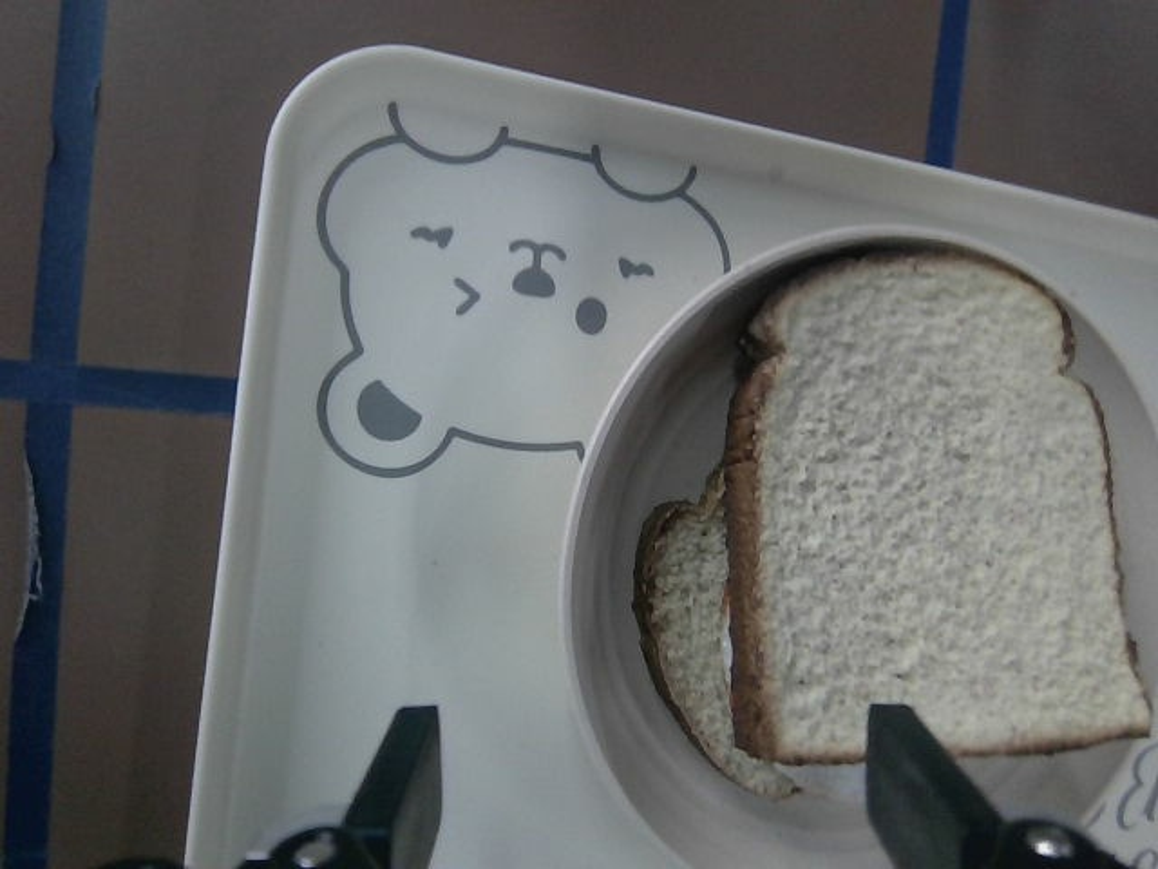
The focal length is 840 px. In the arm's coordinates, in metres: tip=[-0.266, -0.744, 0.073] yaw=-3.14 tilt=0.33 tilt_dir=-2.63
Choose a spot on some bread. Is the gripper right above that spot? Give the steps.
Bread: pixel (923, 547)
Going straight down, the gripper lands at: (553, 656)
Gap right in the image ≈ 0.090 m
Gap up in the image ≈ 0.029 m
Image right, in the arm's axes = (cos(yaw), sin(yaw)) = (cos(-3.14), sin(-3.14)) = (-1.000, -0.002)
Image up, in the arm's axes = (-sin(yaw), cos(yaw)) = (0.002, -1.000)
Move = gap right * image right + gap up * image up = 0.090 * (-1.000, -0.002) + 0.029 * (0.002, -1.000) = (-0.090, -0.029) m
New position = tip + move = (-0.266, -0.744) + (-0.090, -0.029) = (-0.356, -0.773) m
Distance to move = sqrt((-0.090)^2 + (-0.029)^2) = 0.095 m
Lined up (within 0.02 m)? 0.095 >= 0.02, so no
